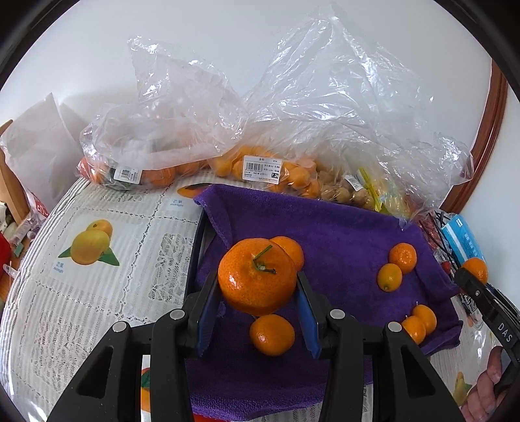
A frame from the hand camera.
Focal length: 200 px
Question: The large orange located at (257, 274) — how wide is it in reality? Tell me briefly.
Answer: Best guess: 0.040 m.

Question: Depth estimate for the purple towel located at (235, 383), please. Answer in a sentence.
Answer: It's about 0.113 m away.

